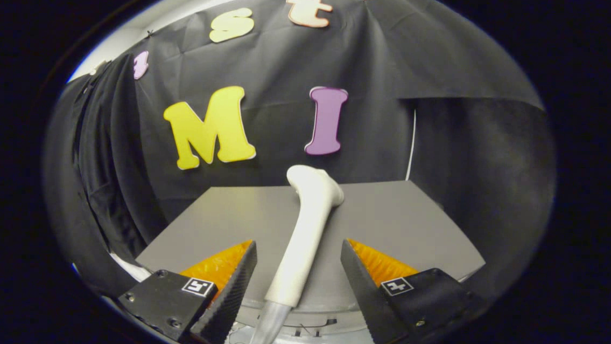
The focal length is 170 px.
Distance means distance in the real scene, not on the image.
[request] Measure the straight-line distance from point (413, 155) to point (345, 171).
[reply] 28.2 centimetres
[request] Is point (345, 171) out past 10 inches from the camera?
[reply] Yes
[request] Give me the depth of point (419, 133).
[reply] 51.1 centimetres
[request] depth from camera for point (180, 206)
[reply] 67.1 centimetres
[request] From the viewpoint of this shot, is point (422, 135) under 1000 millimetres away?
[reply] Yes
